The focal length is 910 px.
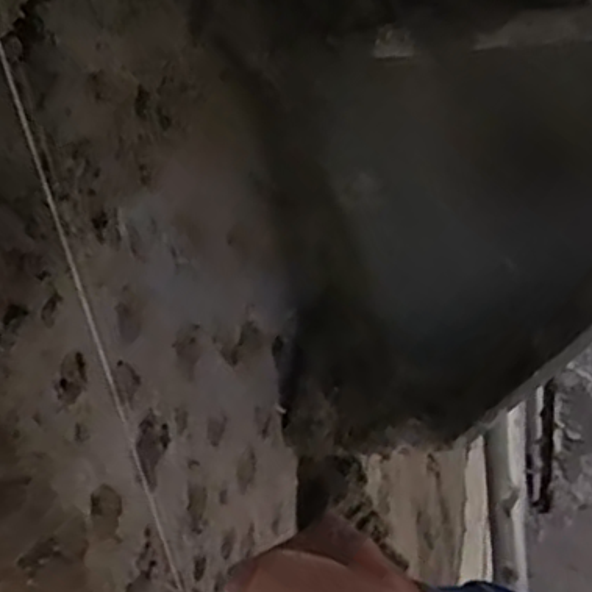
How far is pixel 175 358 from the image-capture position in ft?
1.684

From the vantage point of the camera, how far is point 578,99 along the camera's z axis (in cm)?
52.4

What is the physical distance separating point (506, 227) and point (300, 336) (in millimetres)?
171

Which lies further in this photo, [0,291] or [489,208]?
[489,208]

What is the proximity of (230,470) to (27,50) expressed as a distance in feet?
0.936

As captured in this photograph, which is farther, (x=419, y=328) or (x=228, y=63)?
(x=419, y=328)

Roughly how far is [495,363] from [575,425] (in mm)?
1460

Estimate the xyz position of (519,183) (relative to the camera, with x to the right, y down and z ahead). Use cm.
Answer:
(14.8, -7.4, 59.9)

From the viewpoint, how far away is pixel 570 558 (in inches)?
69.65

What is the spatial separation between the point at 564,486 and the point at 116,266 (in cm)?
166.4

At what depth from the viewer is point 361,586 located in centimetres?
32.9

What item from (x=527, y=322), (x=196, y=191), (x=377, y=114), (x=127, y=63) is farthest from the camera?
(x=527, y=322)

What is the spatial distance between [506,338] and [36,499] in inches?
15.69

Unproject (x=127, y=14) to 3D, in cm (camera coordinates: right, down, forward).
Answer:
(-8.5, -14.3, 47.7)

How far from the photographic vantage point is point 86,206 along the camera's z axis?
435mm

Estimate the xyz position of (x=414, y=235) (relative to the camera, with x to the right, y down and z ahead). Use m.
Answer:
(0.087, -0.044, 0.666)

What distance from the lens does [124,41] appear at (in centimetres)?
47.5

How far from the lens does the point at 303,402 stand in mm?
664

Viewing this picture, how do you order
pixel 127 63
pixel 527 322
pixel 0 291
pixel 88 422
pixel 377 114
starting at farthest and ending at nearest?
pixel 527 322 > pixel 377 114 > pixel 127 63 > pixel 88 422 > pixel 0 291

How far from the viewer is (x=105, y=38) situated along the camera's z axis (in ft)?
1.516

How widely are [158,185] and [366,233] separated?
0.712 ft

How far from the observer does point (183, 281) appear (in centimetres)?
52.5

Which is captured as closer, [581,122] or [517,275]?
[581,122]
